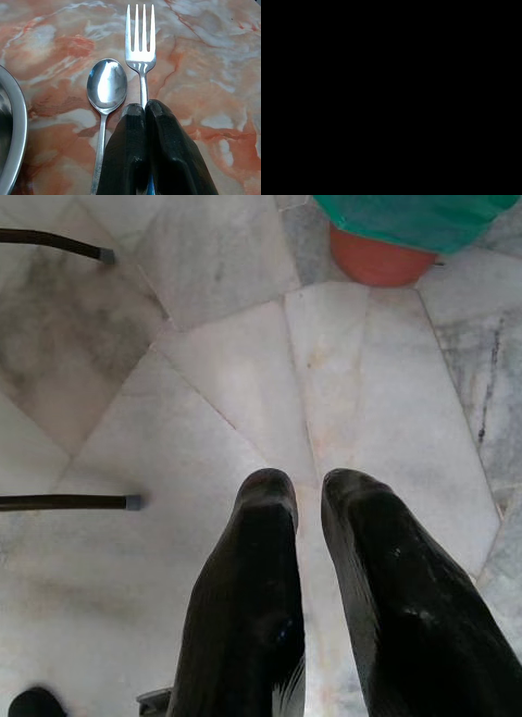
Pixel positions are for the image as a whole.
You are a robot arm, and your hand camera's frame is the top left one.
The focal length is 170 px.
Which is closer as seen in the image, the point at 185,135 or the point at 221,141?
the point at 185,135

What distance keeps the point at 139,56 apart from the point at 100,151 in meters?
0.087

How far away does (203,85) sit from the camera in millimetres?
198

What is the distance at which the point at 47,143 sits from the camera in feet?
0.467

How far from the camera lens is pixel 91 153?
0.462ft

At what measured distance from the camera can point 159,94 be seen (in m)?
0.183

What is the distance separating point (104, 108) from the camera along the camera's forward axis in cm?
15.4

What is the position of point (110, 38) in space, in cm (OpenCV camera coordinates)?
(-3.1, -8.2, 22.9)

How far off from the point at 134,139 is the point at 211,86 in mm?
167

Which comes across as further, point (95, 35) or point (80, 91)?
point (95, 35)

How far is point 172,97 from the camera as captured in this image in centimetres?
18.3

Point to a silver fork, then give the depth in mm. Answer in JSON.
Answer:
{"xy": [140, 60], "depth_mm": 133}

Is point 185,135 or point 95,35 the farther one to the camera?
point 95,35

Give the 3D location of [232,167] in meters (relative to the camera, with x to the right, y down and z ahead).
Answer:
(0.090, 0.063, 0.147)

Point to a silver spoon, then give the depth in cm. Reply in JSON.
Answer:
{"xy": [107, 86], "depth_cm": 15.7}

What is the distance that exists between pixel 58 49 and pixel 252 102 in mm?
243

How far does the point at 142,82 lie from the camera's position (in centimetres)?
13.3

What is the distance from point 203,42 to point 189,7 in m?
0.099

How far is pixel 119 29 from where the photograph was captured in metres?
0.242
